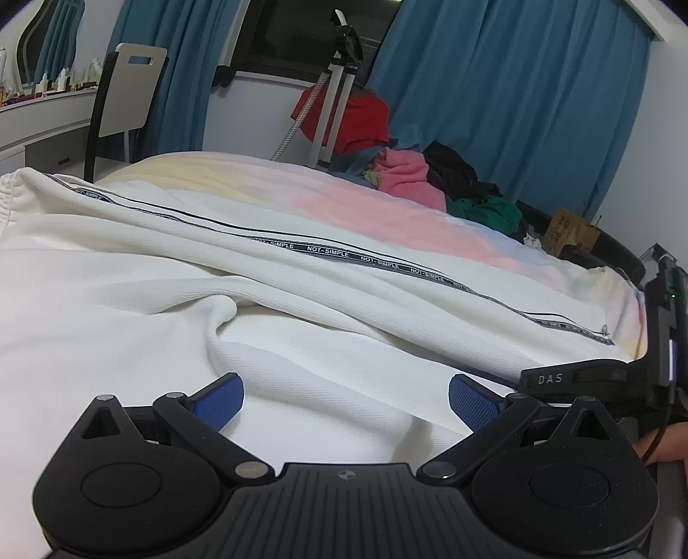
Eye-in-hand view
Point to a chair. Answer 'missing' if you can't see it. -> x=125, y=99
